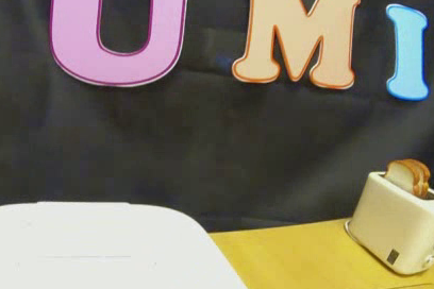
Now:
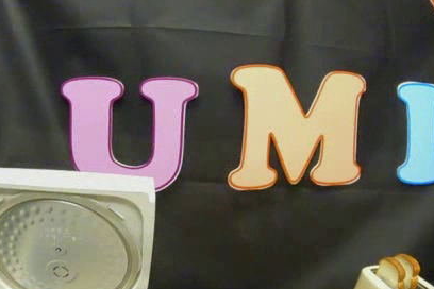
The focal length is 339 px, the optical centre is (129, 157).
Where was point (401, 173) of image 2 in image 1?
[390, 86]
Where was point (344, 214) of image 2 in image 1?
[337, 121]
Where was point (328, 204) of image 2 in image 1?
[323, 109]
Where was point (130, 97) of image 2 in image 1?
out of view
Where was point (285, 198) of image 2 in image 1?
[284, 97]
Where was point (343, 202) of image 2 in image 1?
[336, 109]
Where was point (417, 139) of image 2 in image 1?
[404, 57]
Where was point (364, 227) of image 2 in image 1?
[355, 137]
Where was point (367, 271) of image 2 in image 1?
[375, 176]
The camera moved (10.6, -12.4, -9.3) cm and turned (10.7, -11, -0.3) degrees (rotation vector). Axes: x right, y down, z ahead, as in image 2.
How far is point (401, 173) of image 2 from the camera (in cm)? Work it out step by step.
In image 1: (390, 86)
Lens distortion: too large to triangulate
Depth ~ 62.5 cm
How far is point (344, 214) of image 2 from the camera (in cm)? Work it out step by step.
In image 1: (337, 121)
Lens distortion: too large to triangulate
Depth ~ 68.1 cm
